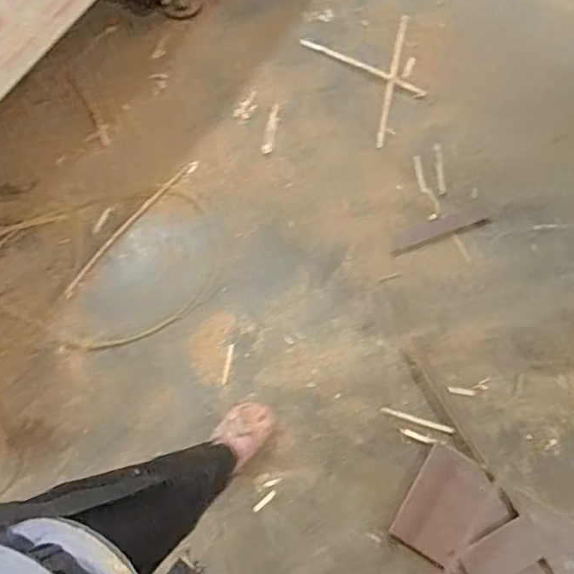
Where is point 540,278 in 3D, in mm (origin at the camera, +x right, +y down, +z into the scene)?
(619, -20, 1379)

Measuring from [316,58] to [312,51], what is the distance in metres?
0.03

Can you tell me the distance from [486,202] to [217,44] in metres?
0.87

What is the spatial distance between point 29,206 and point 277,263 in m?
0.65

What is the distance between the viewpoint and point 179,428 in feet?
4.06

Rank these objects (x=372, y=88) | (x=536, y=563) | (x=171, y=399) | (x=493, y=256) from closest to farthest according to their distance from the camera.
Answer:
(x=536, y=563)
(x=171, y=399)
(x=493, y=256)
(x=372, y=88)

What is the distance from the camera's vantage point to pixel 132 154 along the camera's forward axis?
148.9 centimetres

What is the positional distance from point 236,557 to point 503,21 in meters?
1.64

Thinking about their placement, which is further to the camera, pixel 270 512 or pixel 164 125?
pixel 164 125

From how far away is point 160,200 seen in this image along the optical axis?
143.9cm

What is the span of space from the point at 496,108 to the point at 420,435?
3.087 ft

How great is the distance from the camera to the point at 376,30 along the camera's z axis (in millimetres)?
1669

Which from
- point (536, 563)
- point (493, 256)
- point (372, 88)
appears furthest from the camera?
point (372, 88)

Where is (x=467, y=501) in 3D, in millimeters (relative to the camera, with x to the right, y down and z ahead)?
(368, 436, 1126)

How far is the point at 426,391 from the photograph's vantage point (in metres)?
1.25

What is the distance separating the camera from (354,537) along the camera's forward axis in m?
1.13

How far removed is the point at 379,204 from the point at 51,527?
1.14m

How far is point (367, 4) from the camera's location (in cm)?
168.8

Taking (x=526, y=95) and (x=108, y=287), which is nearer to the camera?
(x=108, y=287)

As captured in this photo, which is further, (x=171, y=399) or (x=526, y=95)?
(x=526, y=95)

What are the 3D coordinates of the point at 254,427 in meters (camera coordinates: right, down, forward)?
(-0.069, 0.296, 1.169)

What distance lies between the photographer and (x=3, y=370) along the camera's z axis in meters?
1.28

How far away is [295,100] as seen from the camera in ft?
5.11
